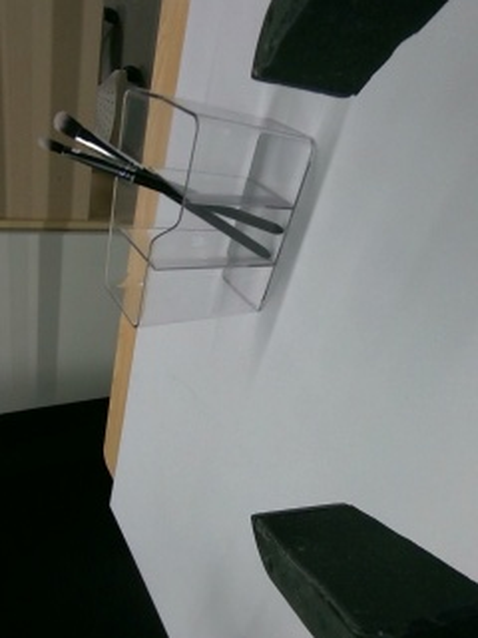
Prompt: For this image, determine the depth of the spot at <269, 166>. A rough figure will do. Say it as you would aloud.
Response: twenty-six centimetres

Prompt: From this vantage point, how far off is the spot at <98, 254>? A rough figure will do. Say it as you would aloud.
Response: one hundred fifty-nine centimetres

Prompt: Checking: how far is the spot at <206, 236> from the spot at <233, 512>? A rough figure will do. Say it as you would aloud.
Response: twenty-six centimetres

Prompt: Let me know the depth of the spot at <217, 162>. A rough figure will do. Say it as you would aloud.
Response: twenty-four centimetres

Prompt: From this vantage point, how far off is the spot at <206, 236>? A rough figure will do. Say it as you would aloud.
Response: twenty-six centimetres

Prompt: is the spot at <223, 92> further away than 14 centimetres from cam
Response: yes

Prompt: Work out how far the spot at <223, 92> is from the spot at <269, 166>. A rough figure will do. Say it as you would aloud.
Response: twelve centimetres

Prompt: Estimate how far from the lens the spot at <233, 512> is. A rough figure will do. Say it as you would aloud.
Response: thirty-nine centimetres

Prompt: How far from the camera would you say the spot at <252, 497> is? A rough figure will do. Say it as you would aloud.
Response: thirty-seven centimetres

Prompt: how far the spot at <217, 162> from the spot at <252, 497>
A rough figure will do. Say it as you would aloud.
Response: twenty-seven centimetres

